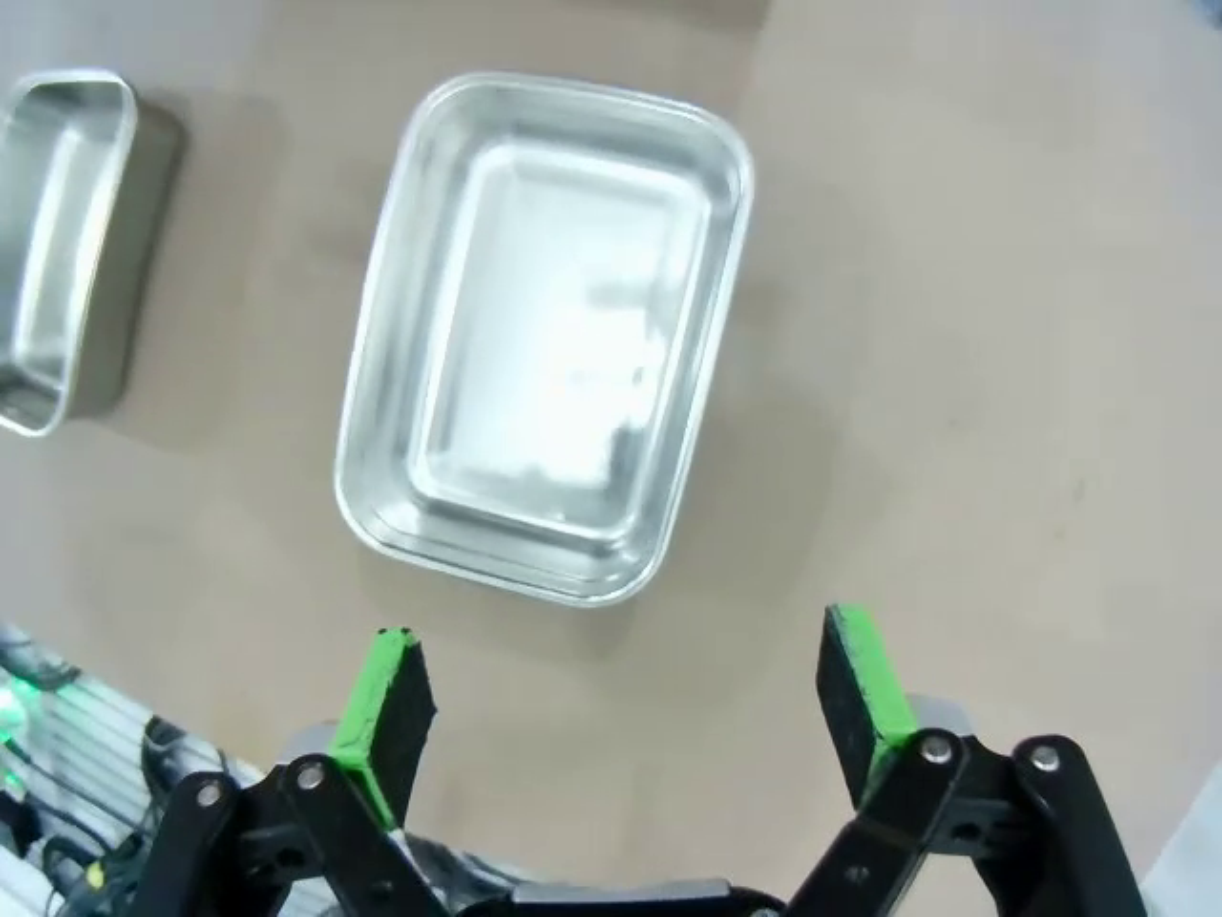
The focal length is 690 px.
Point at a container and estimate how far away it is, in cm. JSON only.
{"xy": [554, 262], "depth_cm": 28.0}
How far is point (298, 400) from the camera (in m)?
0.300
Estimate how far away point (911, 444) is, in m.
0.283
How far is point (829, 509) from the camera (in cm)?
29.0
